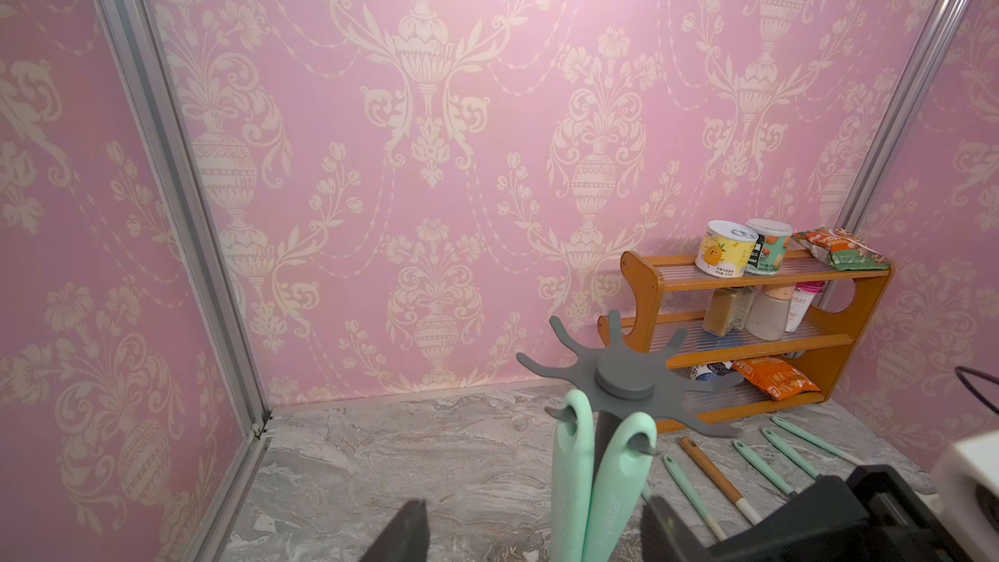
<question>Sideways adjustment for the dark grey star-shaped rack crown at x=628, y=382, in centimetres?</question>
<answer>Right: 4.0 centimetres</answer>
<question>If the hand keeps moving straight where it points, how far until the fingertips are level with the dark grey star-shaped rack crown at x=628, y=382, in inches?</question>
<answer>2.8 inches</answer>
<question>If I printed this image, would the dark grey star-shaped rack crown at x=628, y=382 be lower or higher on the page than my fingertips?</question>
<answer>Higher</answer>
